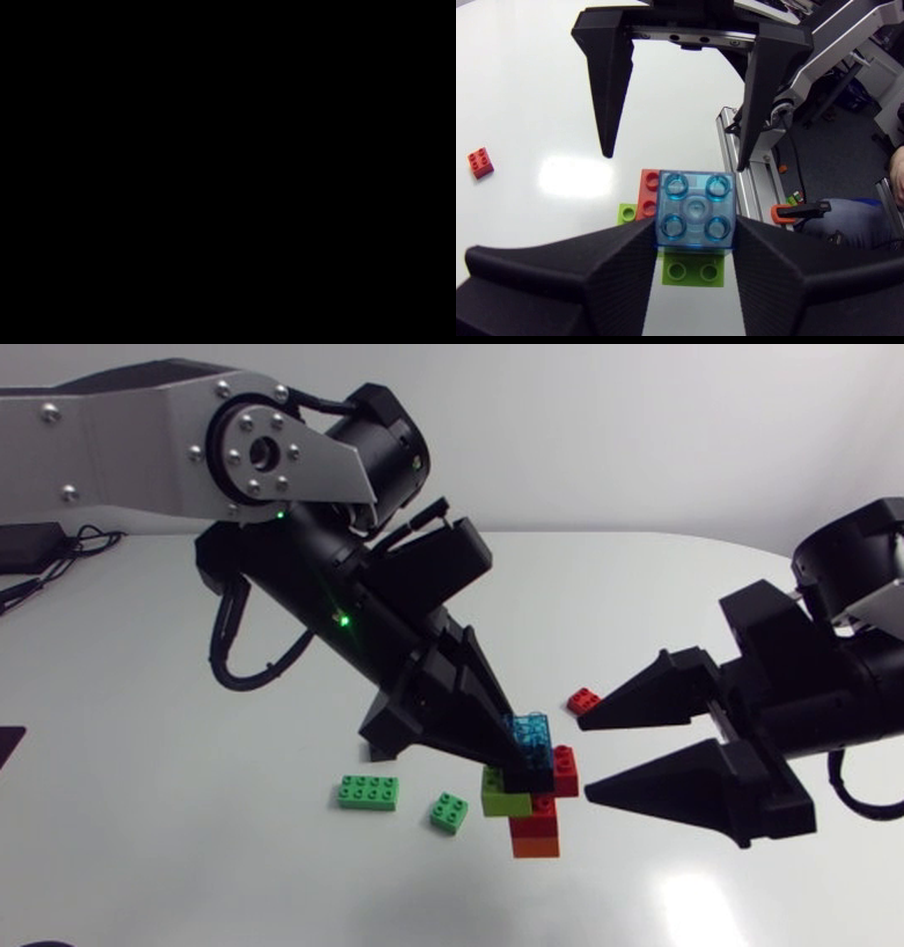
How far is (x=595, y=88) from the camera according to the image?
0.456ft

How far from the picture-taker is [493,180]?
29.7 cm

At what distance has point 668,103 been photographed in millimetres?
480

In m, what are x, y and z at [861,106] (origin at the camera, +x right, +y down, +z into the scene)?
(1.963, -0.643, 2.296)

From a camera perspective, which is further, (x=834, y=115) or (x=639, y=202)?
(x=834, y=115)

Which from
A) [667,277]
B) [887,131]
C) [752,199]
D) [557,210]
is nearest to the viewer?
[667,277]

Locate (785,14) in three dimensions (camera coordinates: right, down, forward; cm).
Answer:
(58.3, -84.9, 120.0)

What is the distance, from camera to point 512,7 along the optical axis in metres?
0.519

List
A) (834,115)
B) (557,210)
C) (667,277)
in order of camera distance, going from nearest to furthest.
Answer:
(667,277)
(557,210)
(834,115)

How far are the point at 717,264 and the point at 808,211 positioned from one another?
0.970 ft

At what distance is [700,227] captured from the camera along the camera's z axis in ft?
0.310

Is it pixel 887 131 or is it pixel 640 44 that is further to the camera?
pixel 887 131

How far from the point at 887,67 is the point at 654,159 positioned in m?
3.419

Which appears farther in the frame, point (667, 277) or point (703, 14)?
point (703, 14)

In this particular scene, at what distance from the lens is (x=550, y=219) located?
302mm

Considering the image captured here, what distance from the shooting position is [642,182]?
14.3 centimetres

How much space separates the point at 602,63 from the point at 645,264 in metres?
0.111

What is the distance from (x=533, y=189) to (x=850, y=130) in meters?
2.604

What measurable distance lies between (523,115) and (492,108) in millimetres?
66

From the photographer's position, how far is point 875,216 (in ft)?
2.113

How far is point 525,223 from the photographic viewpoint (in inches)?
11.29

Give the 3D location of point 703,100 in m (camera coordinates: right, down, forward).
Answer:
(0.046, -0.136, 0.518)

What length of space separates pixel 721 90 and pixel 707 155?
197 millimetres
